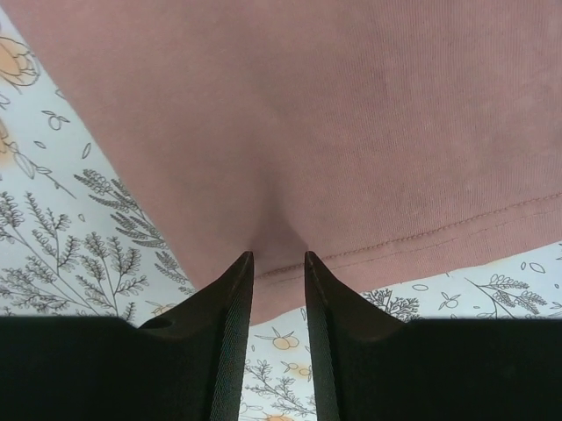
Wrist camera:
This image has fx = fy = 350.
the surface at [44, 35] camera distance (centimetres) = 11.4
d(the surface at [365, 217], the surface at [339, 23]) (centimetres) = 7.4
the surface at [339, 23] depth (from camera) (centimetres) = 10.5
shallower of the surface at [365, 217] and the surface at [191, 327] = surface at [191, 327]
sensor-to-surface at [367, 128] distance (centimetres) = 12.3
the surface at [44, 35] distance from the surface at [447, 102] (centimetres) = 13.7
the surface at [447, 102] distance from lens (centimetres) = 11.5
